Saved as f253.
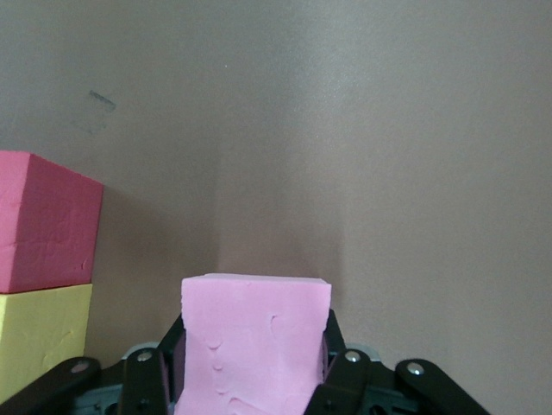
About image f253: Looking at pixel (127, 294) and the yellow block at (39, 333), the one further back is pixel (127, 294).
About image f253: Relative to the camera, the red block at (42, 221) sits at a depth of 6 in.
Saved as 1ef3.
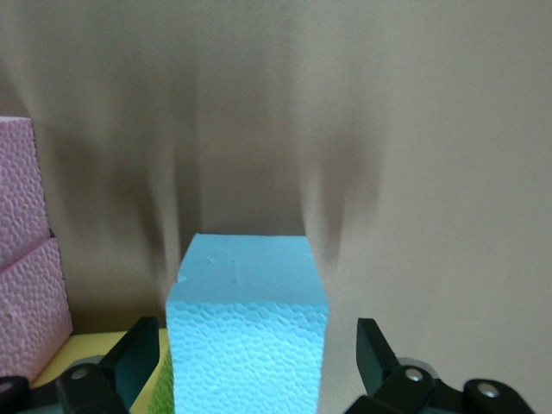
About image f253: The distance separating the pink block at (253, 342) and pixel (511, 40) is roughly 9 in.
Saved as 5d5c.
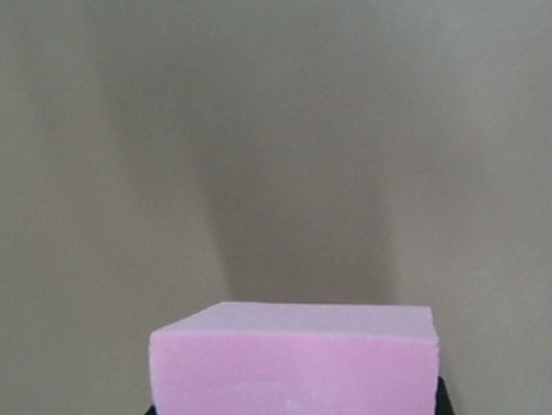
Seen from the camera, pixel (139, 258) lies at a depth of 11 in.
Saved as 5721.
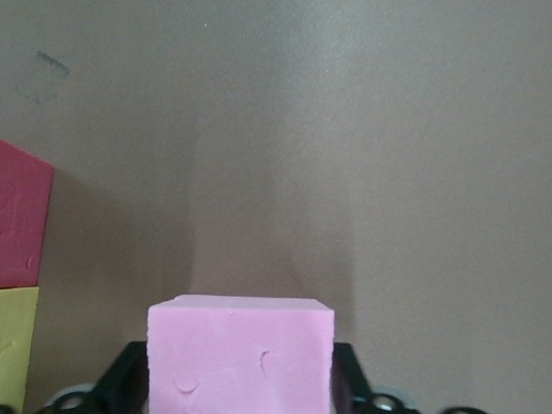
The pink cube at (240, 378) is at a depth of 5 in.
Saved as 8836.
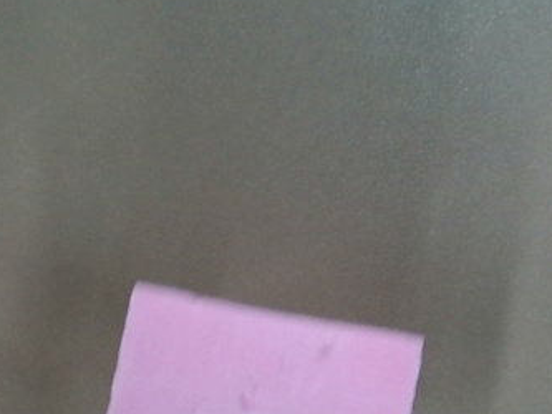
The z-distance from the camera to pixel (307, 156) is 8 in.
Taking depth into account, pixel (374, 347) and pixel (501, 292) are 3 in apart.
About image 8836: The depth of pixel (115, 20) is 8 in.
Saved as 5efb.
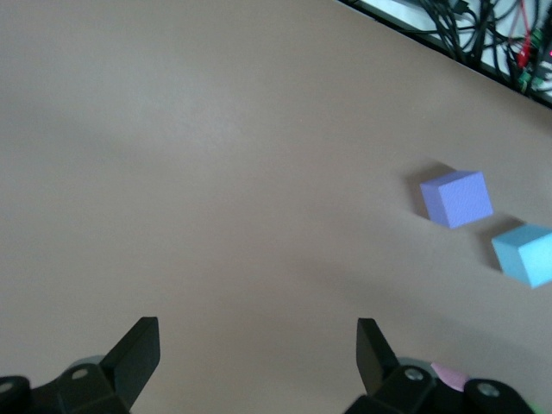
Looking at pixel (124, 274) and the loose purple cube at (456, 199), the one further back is pixel (124, 274).
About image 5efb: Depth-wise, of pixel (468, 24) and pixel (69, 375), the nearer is pixel (69, 375).
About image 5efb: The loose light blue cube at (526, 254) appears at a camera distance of 18 in.
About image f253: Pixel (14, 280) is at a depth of 5 in.
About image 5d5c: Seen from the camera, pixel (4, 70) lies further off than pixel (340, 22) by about 2 in.
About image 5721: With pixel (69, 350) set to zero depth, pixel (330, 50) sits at 1 in.
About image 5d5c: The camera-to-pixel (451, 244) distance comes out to 9 in.
